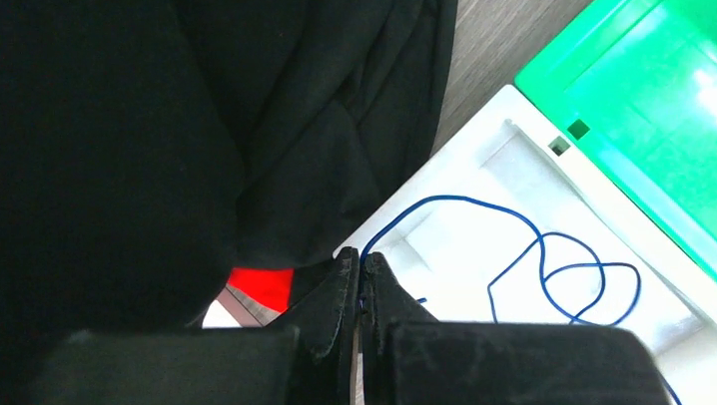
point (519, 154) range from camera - 25.4 cm
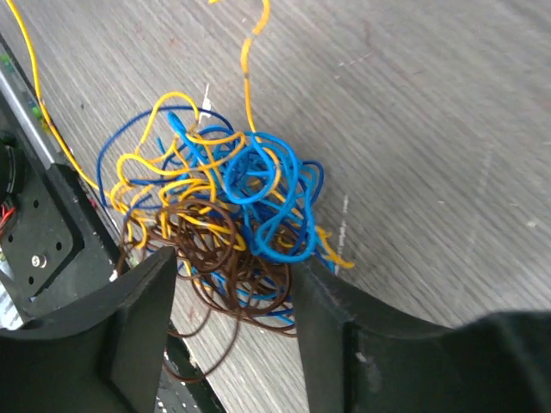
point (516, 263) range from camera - 15.9 cm
